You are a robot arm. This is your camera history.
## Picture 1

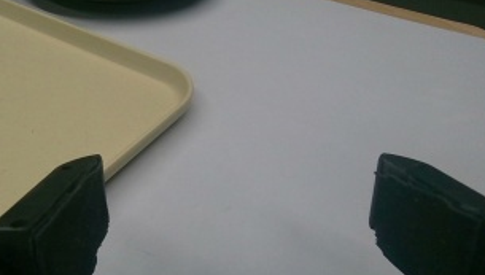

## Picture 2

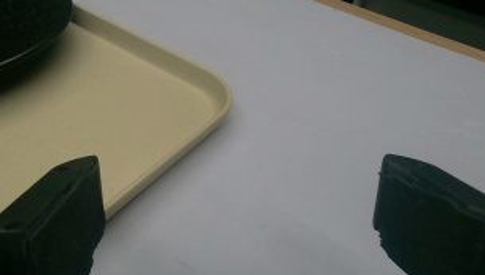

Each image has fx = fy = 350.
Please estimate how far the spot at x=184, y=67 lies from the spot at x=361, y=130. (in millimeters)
Roughly 133 millimetres.
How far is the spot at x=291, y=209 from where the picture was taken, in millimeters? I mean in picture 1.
It's roughly 179 millimetres from the lens.
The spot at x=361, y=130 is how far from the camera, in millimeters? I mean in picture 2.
It's 253 millimetres away.
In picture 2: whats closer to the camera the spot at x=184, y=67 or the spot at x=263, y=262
The spot at x=263, y=262 is nearer the lens.
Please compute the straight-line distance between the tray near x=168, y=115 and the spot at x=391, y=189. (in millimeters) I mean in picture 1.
Around 136 millimetres.
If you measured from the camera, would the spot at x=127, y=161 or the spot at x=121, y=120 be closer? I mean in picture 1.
Closer: the spot at x=127, y=161
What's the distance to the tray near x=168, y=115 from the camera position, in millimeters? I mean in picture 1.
About 195 millimetres from the camera.
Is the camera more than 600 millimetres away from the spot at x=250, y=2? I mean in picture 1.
no
